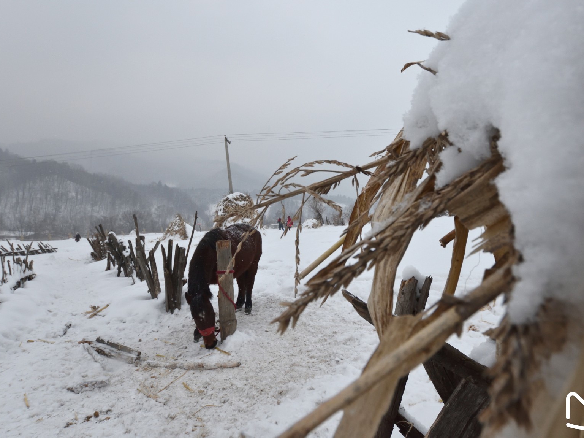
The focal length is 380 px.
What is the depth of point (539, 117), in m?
0.975
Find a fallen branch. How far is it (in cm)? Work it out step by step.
Position in the image: (193, 365)
Opposite edges: (145, 365), (240, 365)
Apparent span = 240 − 145 = 95 px
True span ≈ 89.2 cm
Depth = focal length × true span ÷ apparent span = 380 × 89.2 ÷ 95 = 356.8 cm
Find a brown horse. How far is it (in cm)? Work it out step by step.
Position in the image: (210, 276)
Opposite edges: (195, 340), (243, 223)
Apparent span = √((243 − 195)² + (340 − 223)²) = 126 px
True span ≈ 137.0 cm
Depth = focal length × true span ÷ apparent span = 380 × 137.0 ÷ 126 = 413.2 cm
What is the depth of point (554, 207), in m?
0.938
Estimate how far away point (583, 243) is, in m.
0.930
